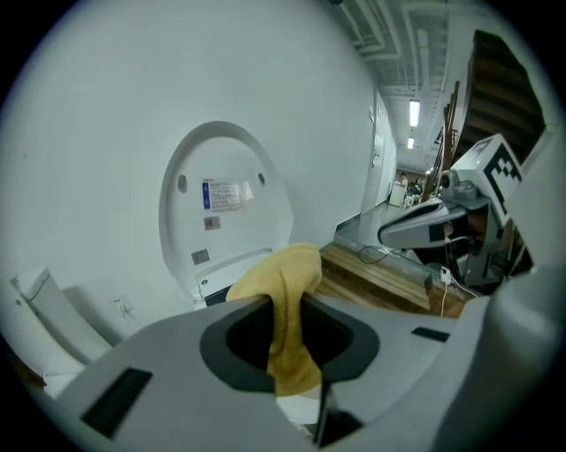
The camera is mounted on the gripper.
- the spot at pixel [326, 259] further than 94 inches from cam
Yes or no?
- no
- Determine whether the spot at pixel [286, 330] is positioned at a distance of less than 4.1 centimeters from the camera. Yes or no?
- no
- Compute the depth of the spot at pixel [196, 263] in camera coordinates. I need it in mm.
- It's about 356 millimeters away.
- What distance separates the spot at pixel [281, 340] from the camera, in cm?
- It's roughly 9.3 centimeters from the lens.
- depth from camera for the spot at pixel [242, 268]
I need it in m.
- 0.446 meters or so.
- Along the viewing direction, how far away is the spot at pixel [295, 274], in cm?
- I'd estimate 9.9 centimeters.
